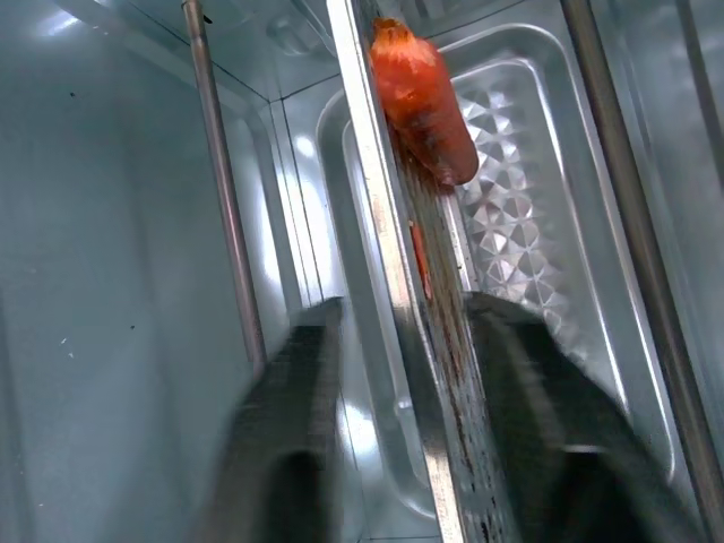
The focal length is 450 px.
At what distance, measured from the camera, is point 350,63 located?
84mm

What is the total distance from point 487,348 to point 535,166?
0.170 metres

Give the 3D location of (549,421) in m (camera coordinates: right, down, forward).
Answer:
(0.027, 0.021, 0.063)

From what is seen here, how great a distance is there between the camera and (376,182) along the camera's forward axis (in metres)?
0.080

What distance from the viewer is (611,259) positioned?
21.5cm

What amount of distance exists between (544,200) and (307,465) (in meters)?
0.201

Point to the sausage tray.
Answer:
(498, 225)

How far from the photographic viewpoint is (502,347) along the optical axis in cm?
7.6

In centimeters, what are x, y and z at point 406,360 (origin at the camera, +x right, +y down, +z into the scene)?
(0.8, 1.5, 7.6)

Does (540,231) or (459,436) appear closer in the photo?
(459,436)

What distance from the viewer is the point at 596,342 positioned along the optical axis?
220 millimetres

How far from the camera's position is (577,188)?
0.219 meters

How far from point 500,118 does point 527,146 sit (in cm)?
2.0

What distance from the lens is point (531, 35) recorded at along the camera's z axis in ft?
0.718

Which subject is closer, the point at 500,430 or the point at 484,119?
the point at 500,430

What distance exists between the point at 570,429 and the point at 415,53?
0.289ft

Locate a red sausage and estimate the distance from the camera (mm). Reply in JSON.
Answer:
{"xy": [421, 96], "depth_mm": 112}

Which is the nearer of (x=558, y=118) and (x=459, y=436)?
(x=459, y=436)

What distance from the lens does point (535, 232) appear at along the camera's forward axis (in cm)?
22.4
